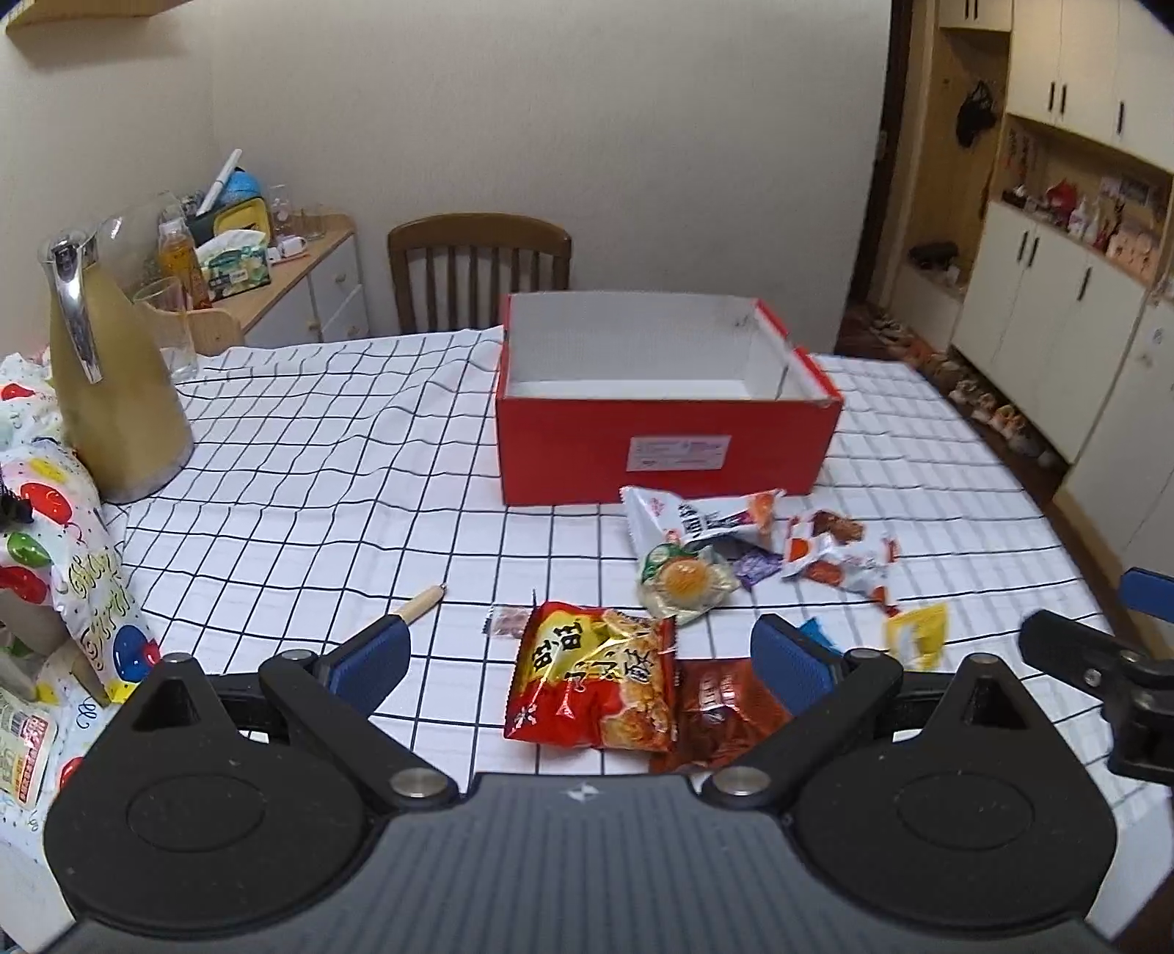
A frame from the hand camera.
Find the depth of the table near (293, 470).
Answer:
about 49 cm
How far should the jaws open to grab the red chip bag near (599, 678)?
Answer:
about 9 cm
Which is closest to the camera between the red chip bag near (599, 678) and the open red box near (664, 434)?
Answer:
the red chip bag
